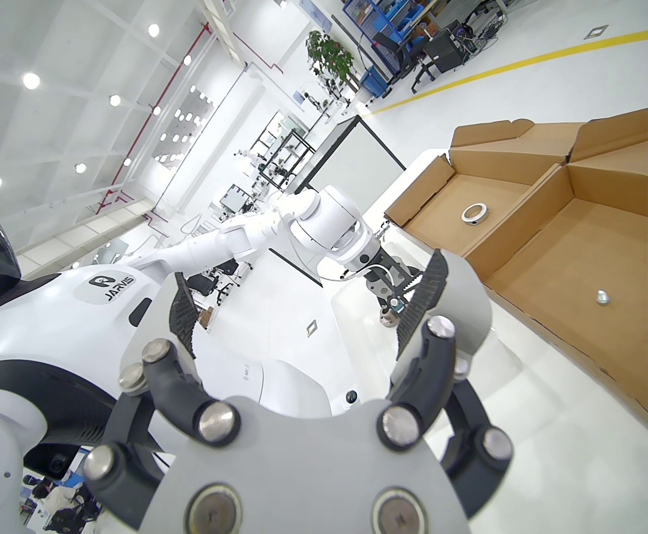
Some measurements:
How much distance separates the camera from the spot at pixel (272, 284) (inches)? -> 141.1 in
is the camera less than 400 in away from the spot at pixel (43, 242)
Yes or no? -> Yes
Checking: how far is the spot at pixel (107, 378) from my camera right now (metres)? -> 0.305 m
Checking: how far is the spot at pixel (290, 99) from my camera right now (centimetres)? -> 533.6 cm
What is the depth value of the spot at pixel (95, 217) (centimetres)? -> 539.4 cm
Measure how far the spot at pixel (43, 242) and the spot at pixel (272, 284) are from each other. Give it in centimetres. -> 495.9 cm
